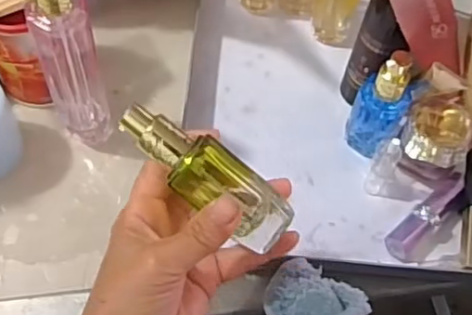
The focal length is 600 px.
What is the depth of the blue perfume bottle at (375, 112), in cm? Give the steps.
Edges: (407, 53), (357, 153)
Real span ≈ 8.7 cm
Span in pixels = √((407 - 357)² + (153 - 53)²) = 112 px
Depth = focal length × real span / span in pixels = 600 × 8.7 / 112 = 46.6 cm
